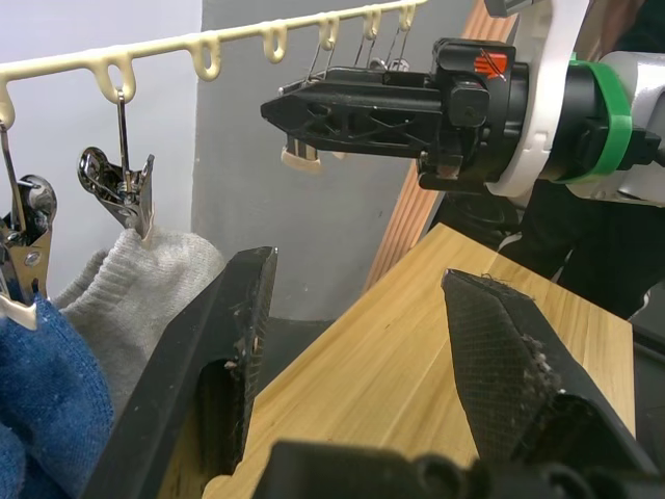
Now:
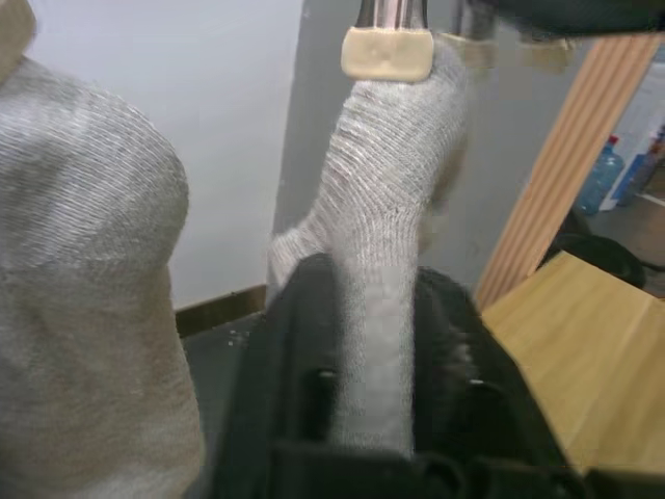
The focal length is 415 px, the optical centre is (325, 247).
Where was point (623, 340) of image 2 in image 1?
hidden
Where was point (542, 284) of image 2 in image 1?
[421, 253]
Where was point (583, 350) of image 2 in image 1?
hidden
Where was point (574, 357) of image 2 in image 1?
[440, 307]
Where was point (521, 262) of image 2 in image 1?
[406, 238]
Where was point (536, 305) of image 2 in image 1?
[416, 271]
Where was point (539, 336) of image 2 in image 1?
[418, 294]
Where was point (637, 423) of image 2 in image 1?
hidden
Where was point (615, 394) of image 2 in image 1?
hidden
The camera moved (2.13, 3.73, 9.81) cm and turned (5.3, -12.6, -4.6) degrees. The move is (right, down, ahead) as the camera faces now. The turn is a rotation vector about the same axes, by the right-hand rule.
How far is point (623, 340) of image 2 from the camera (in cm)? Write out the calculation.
Same point in image 1: hidden, so can't triangulate
Depth ≈ 37.1 cm
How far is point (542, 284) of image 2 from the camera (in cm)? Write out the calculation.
Same point in image 1: (421, 253)
Lens distortion: small
With the camera's turn undone = (421, 253) rotated by (-5.3, 12.6, 4.6) degrees = (523, 306)
Disparity in y = 306 - 284 = 22 px
Pixels from centre = 306 - 247 = 59 px
Depth = (focal length * move down - pixels from centre * move ahead) / disparity = (415 * 3.73 - 59 * 9.81) / 22 = (1547.95 - 578.79) / 22 = 969.16 / 22 = 44.1 cm
